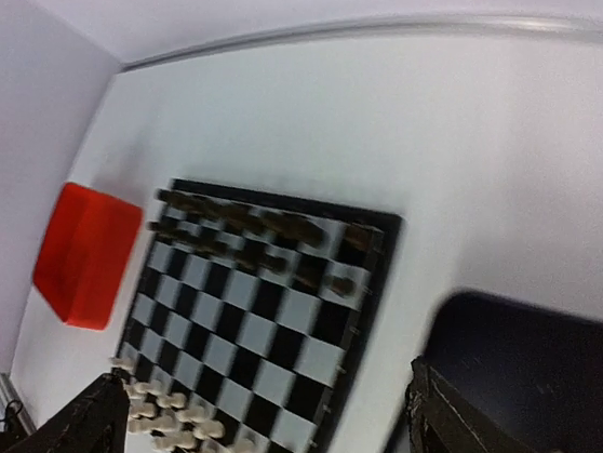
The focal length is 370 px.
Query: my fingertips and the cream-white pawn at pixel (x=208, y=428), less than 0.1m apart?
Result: no
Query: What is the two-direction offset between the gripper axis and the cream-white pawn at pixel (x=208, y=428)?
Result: left by 0.052m / down by 0.227m
